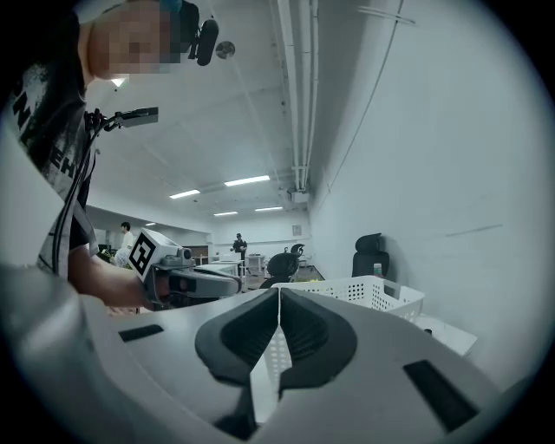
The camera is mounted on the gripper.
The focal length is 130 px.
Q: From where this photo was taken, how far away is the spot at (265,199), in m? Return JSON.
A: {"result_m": 6.00}
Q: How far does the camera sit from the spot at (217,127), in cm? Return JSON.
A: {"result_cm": 240}
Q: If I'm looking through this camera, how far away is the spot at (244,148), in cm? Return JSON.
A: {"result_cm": 319}
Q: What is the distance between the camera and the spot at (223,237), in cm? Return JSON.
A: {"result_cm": 610}
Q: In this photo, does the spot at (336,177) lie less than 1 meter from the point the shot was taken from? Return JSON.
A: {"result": false}
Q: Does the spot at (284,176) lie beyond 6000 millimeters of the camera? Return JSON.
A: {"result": false}
